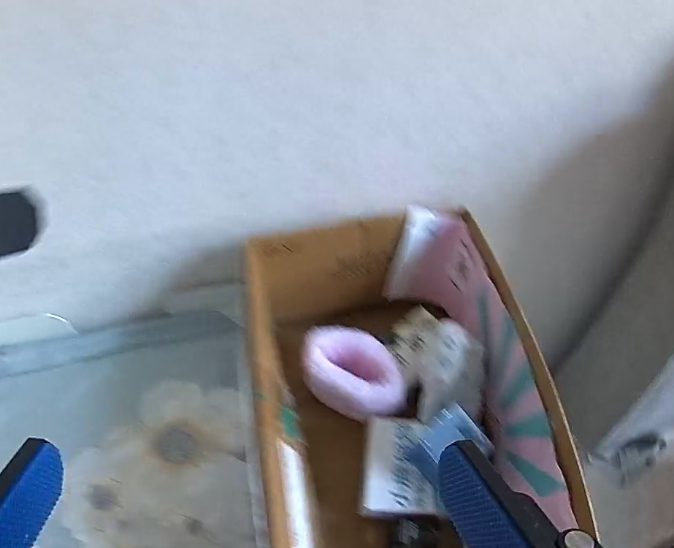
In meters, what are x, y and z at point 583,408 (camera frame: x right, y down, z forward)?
(0.334, 0.162, 0.514)

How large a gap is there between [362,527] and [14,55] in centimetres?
38.1

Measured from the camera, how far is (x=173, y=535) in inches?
10.82

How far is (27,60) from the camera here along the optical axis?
20.1 cm

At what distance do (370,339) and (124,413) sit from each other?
8.51 inches

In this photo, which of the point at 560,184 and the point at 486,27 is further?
the point at 560,184

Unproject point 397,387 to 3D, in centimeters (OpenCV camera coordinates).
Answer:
(4.4, 7.8, 30.6)

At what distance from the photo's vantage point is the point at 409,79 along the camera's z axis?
27.1 centimetres

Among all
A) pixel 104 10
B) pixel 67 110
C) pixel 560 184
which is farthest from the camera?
pixel 560 184

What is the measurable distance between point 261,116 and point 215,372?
0.217m

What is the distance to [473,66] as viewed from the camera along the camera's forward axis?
0.879ft

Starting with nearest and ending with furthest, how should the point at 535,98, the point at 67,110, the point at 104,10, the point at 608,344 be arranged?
the point at 104,10 < the point at 67,110 < the point at 535,98 < the point at 608,344

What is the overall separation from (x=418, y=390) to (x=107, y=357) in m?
0.281

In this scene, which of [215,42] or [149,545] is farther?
[149,545]

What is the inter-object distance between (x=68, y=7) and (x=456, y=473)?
10.99 inches

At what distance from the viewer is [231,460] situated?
0.318m

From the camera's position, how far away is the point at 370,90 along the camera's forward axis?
0.273m

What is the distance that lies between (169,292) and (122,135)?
0.159 m

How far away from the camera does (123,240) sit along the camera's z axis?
1.061ft

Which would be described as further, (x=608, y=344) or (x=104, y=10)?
(x=608, y=344)

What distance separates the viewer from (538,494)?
0.756 ft

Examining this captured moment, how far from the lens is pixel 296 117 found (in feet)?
0.913

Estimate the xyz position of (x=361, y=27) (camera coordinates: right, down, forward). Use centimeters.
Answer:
(2.1, -14.6, 24.0)
